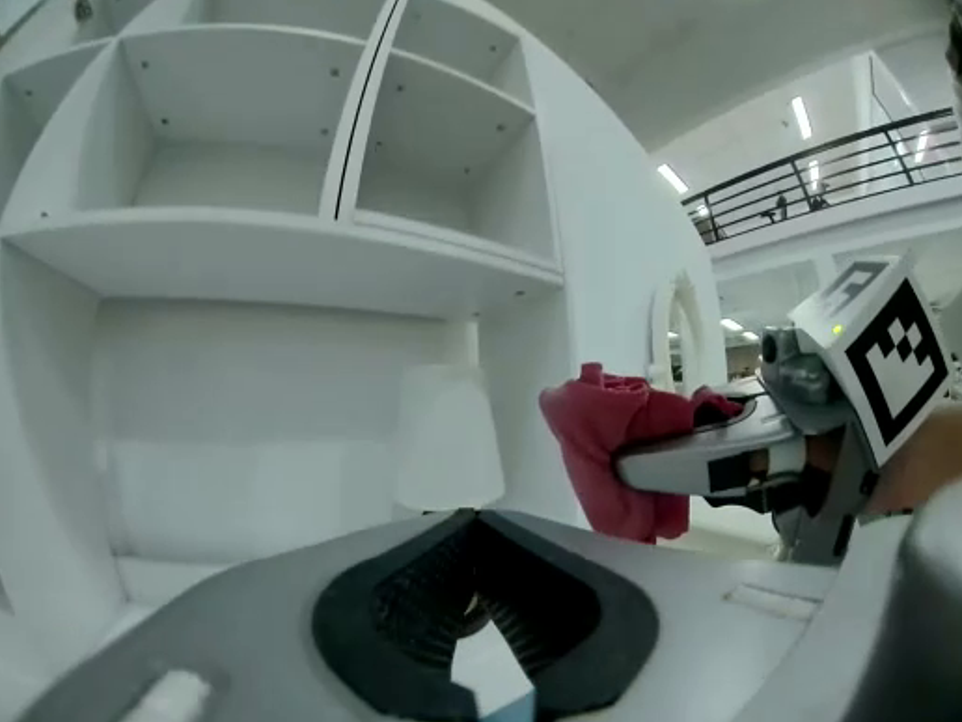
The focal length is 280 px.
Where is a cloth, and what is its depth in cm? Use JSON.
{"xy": [597, 415], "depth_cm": 15.2}
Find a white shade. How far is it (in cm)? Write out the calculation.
Position in the image: (448, 448)
Edge pixels: (398, 438), (496, 438)
Size in the image = 496 − 398 = 98 px
Real size ≈ 12.3 cm
Distance from the camera = focal length × real size / size in the image = 280 × 12.3 / 98 = 35.1 cm
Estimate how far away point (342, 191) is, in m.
0.227
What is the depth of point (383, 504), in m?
0.472
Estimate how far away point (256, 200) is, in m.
0.371
